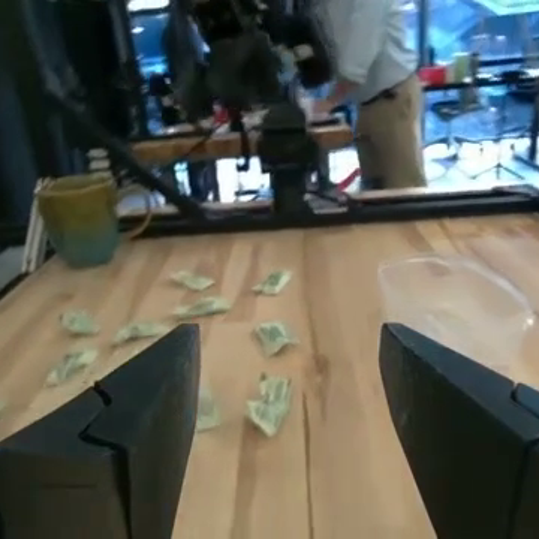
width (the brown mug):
12.7 cm
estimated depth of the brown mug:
61.8 cm
